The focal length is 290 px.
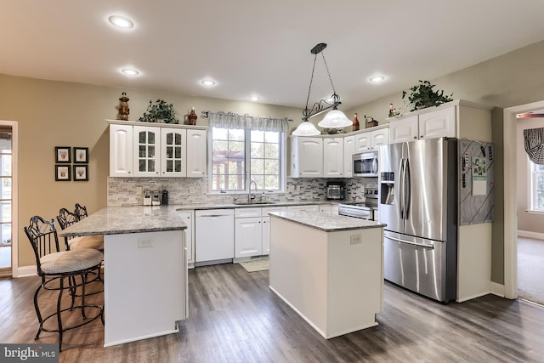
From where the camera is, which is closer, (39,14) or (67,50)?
(39,14)

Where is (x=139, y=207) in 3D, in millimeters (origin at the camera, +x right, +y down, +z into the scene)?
(-1934, 373, 4203)

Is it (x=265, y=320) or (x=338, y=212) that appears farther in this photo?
(x=338, y=212)

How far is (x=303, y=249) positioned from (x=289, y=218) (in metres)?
0.37

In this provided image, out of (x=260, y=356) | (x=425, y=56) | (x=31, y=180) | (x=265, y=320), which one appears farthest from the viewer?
(x=31, y=180)

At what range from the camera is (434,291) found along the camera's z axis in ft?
10.1

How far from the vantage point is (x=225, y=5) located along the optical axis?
233cm

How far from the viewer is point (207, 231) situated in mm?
4352

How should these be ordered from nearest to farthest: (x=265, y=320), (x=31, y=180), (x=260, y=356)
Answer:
(x=260, y=356) < (x=265, y=320) < (x=31, y=180)

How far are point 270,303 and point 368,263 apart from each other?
1.15m

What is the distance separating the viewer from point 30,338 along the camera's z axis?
2352 millimetres

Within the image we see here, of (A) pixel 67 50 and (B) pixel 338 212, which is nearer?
(A) pixel 67 50

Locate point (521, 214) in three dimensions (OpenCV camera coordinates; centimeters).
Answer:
(580, 77, 667)

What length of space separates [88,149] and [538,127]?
8.79 metres

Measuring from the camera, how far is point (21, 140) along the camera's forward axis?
12.9 feet

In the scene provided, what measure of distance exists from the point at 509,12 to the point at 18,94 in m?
5.67

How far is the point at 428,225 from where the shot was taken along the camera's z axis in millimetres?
3150

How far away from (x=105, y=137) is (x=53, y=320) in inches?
103

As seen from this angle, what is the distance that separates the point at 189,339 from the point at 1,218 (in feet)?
11.7

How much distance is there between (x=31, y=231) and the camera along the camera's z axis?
2301 millimetres

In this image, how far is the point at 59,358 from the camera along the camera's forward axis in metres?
2.09

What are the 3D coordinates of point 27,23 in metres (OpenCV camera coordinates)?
(-2.21, -1.43, 2.60)

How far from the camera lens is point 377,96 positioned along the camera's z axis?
484 centimetres
